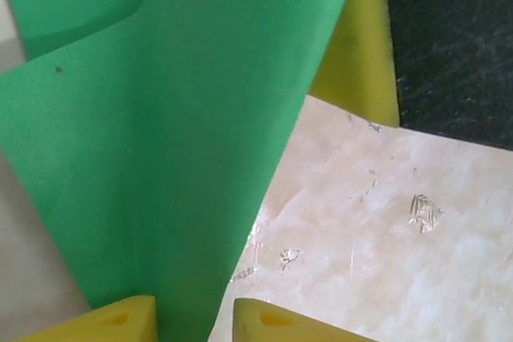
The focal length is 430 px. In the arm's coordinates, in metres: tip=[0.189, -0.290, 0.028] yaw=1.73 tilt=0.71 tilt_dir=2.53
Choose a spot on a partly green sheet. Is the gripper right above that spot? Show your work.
Partly green sheet: pixel (142, 134)
Where the gripper would land: (196, 318)
Gap right in the picture: about -0.013 m
Gap up in the picture: about 0.040 m
Picture right, in the arm's axes = (cos(yaw), sin(yaw)) = (cos(1.73), sin(1.73)) = (-0.159, 0.987)
Picture up, in the arm's axes = (-sin(yaw), cos(yaw)) = (-0.987, -0.159)
Move = gap right * picture right + gap up * picture up = -0.013 * (-0.159, 0.987) + 0.040 * (-0.987, -0.159) = (-0.037, -0.019) m
Target = tip + move = (0.189, -0.290) + (-0.037, -0.019) = (0.152, -0.309) m
Distance to move = sqrt((-0.037)^2 + (-0.019)^2) = 0.042 m
Lined up (within 0.02 m)? 0.042 >= 0.02, so no
